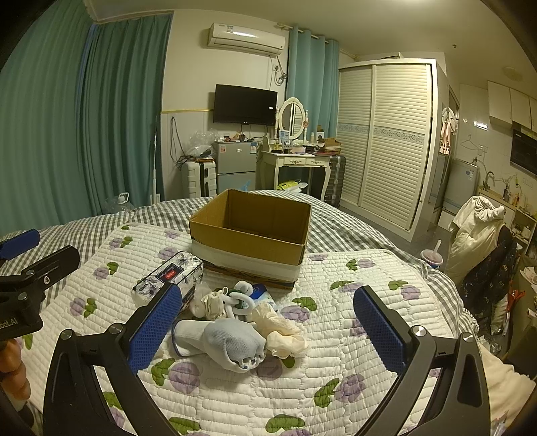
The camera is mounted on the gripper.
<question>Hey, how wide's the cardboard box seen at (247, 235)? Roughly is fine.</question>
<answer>8 inches</answer>
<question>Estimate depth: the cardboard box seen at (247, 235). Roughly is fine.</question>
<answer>13 inches</answer>
